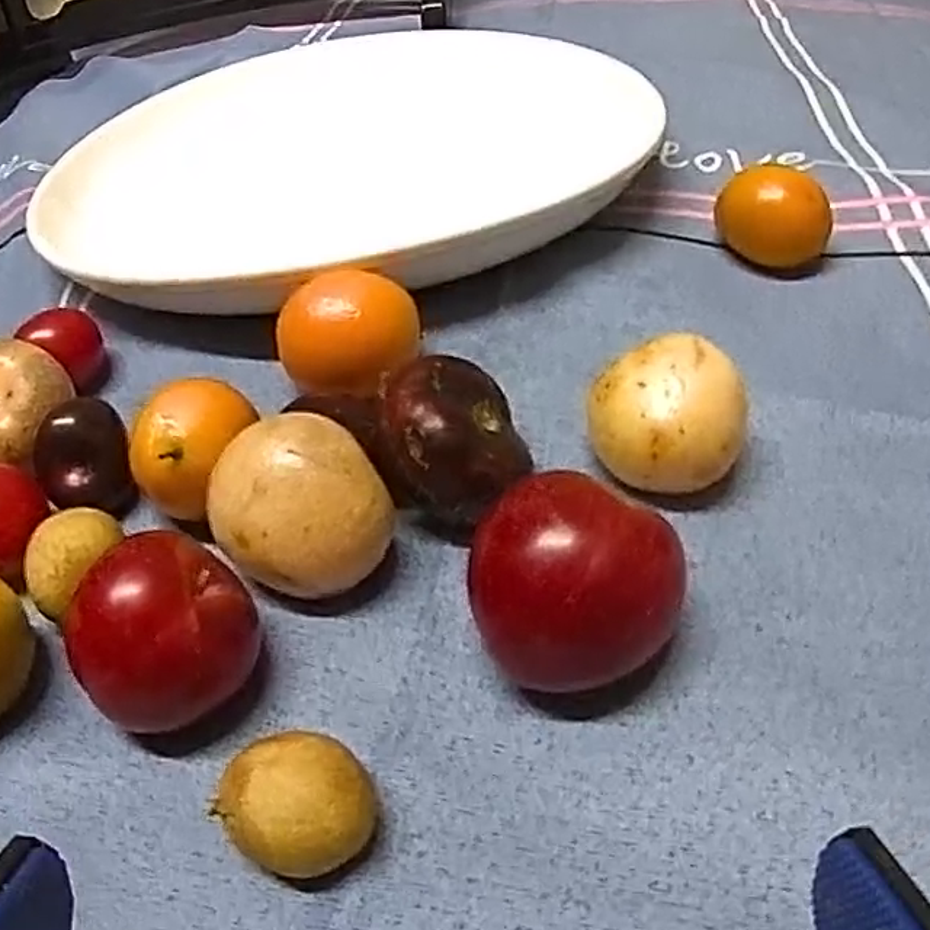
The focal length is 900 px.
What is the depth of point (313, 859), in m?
0.143
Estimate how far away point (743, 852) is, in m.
0.148
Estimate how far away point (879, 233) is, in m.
0.280
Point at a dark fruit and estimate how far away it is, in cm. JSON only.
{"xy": [454, 441], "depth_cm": 18.9}
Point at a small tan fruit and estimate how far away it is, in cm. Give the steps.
Pixel: (292, 802)
Opposite edges: (250, 746), (345, 865)
Span in the image = √((345 - 250)² + (865 - 746)²) = 152 px
Actual span ≈ 2.6 cm
Depth = focal length × actual span / span in the image = 900 × 2.6 / 152 = 15.4 cm
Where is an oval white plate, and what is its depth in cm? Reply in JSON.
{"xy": [429, 159], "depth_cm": 34.4}
